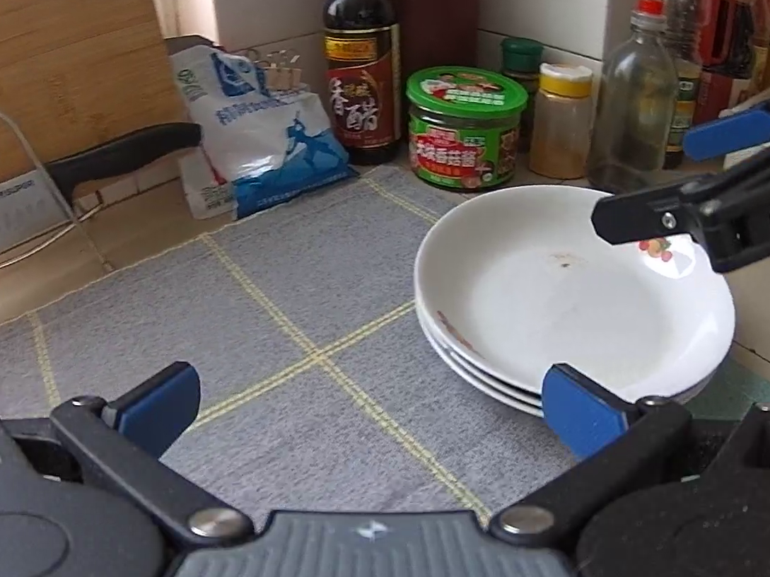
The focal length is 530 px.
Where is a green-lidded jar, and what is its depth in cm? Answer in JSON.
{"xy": [464, 127], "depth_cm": 41.1}
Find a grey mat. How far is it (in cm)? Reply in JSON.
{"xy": [265, 334], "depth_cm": 31.1}
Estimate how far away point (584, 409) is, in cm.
11.1
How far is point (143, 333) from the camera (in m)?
0.31
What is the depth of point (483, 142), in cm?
41.8
